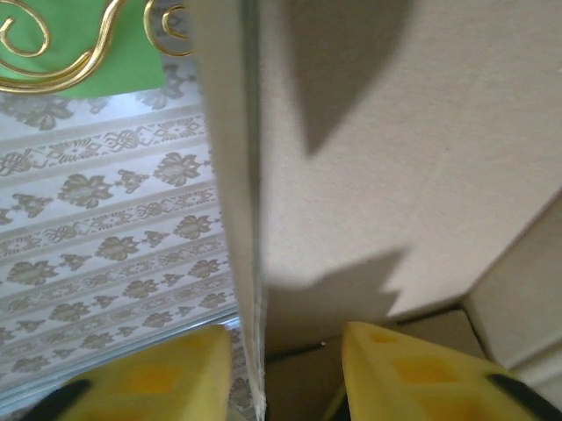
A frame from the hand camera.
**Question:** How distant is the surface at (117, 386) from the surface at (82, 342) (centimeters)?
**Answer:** Approx. 84.4 centimeters.

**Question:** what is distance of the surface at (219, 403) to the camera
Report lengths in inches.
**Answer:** Approx. 3.2 inches.

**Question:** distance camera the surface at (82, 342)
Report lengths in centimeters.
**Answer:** Approx. 75.0 centimeters.

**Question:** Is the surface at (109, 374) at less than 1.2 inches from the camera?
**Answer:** No.

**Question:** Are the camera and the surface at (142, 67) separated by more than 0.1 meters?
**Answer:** Yes.

